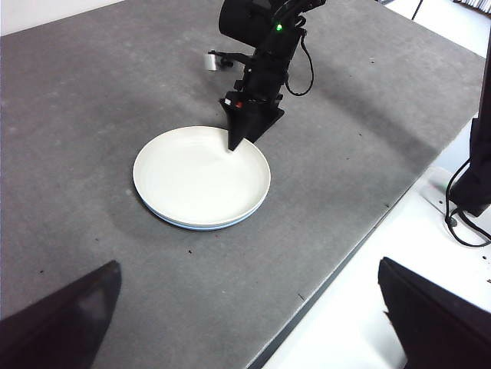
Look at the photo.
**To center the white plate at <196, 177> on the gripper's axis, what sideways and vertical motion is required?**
88 mm left / 109 mm down

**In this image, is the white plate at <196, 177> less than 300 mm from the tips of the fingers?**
no

